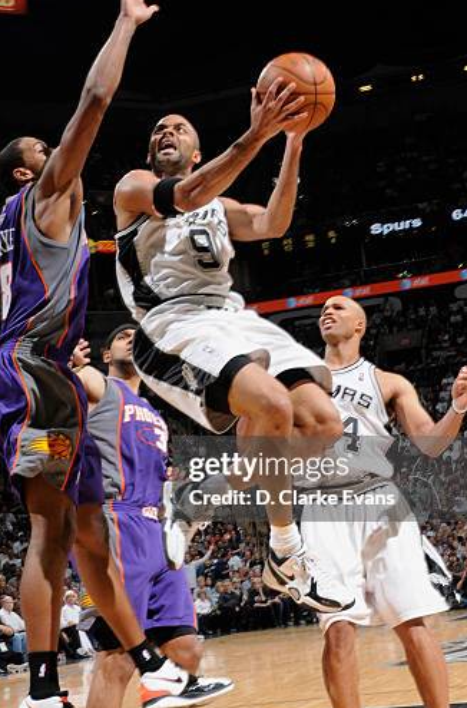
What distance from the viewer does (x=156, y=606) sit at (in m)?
5.81

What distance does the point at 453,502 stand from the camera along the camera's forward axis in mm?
18395

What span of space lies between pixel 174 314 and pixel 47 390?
2.67ft

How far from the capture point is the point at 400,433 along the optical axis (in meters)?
18.7

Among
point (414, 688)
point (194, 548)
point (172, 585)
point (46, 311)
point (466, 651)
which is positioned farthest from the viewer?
point (194, 548)

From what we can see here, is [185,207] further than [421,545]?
No

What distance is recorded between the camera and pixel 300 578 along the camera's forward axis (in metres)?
4.76

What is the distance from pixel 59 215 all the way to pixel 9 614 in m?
10.5

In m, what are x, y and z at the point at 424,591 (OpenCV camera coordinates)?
(0.90, 1.12, 5.72)

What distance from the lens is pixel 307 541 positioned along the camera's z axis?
5948 millimetres

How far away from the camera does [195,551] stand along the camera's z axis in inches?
676

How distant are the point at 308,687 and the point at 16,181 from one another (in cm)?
651

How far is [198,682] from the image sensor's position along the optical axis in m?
4.52

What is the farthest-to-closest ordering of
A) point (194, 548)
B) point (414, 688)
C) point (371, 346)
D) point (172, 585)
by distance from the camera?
point (371, 346) → point (194, 548) → point (414, 688) → point (172, 585)

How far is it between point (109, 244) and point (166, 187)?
2041 cm

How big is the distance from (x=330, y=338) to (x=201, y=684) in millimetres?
2374

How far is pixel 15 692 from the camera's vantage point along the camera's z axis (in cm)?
1179

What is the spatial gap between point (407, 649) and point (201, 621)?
11148mm

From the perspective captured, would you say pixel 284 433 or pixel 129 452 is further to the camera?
pixel 129 452

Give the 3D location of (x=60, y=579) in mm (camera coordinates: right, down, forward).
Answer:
(-596, 778, 4202)

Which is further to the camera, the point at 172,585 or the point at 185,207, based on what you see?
the point at 172,585

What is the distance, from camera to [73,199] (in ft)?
14.3

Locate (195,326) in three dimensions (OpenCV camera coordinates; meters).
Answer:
(-0.15, -0.11, 4.83)
